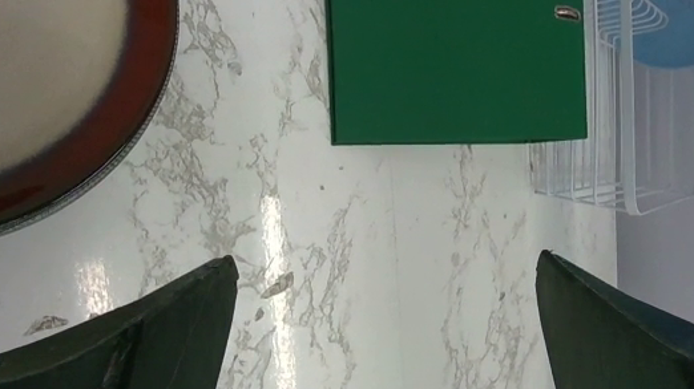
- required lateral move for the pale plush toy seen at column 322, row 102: Not found
